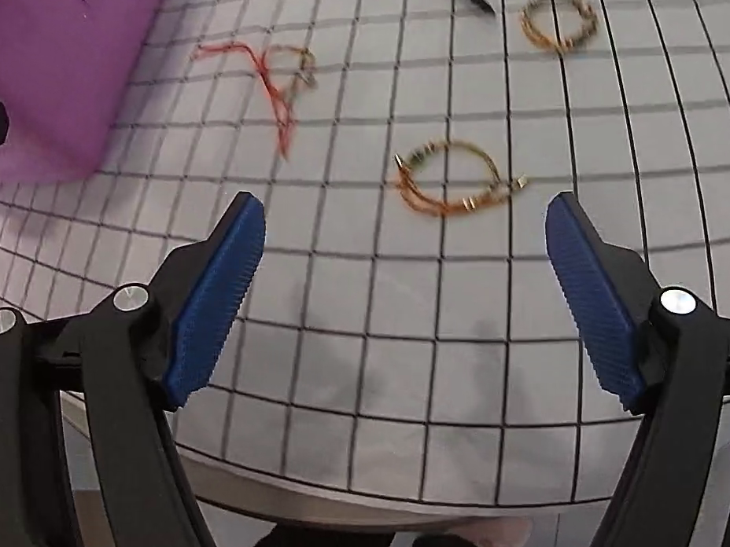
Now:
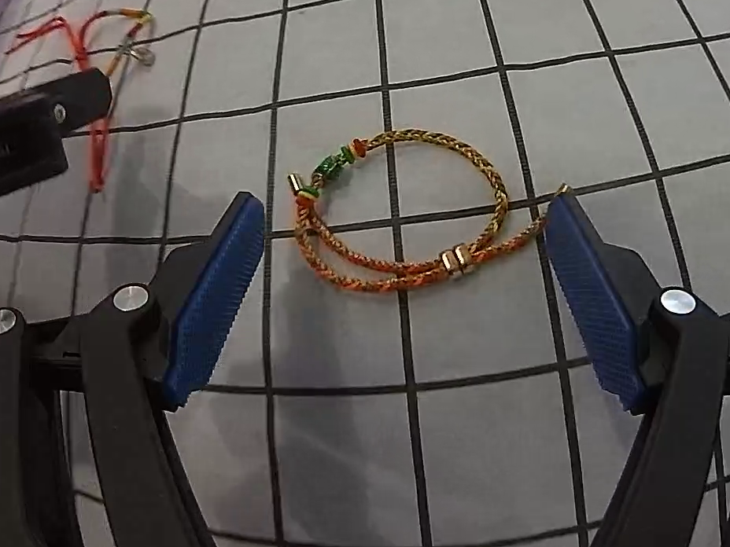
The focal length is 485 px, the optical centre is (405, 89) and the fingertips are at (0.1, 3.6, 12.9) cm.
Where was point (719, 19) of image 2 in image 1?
[643, 97]
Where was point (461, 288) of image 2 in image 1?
[470, 216]
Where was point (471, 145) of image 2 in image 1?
[486, 152]
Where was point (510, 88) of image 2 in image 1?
[511, 125]
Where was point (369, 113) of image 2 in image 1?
[440, 129]
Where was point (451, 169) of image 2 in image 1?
[475, 161]
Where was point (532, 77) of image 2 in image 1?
[523, 121]
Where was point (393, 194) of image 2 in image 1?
[445, 169]
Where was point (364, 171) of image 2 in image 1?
[433, 157]
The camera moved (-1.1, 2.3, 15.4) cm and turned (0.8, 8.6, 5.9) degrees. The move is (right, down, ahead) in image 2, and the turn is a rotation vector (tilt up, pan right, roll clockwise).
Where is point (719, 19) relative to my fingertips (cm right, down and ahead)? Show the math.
Match in image 1: (643, 97)
Lens distortion: too large to triangulate
Depth ≈ 15.6 cm
Right of the camera ≈ 12.0 cm
Down from the camera ≈ -2.7 cm
From the fingertips = (right, down, depth) - fingertips = (12.0, -2.7, 15.6) - (0.1, 3.6, 12.9) = (11.9, -6.3, 2.7) cm
Between the fingers? no
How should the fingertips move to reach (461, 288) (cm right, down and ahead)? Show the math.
Match in image 1: (470, 216)
Lens distortion: small
With the camera's turn undone = (470, 216) rotated by (-0.8, -8.6, -5.9) degrees = (410, 218)
Disparity in y = 218 - 288 = -70 px
Pixels from centre = 218 - 89 = 129 px
Depth = (focal length * move down - pixels from centre * move ahead) / disparity = (485 * 2.3 - 129 * 15.4) / (-70) = (1115.5 - 1986.6) / (-70) = -871.1 / (-70) = 12.4 cm
Right of the camera ≈ 1.5 cm
Down from the camera ≈ 5.4 cm
From the fingertips = (right, down, depth) - fingertips = (1.5, 5.4, 12.4) - (0.1, 3.6, 12.9) = (1.4, 1.8, -0.5) cm
Between the fingers? maybe
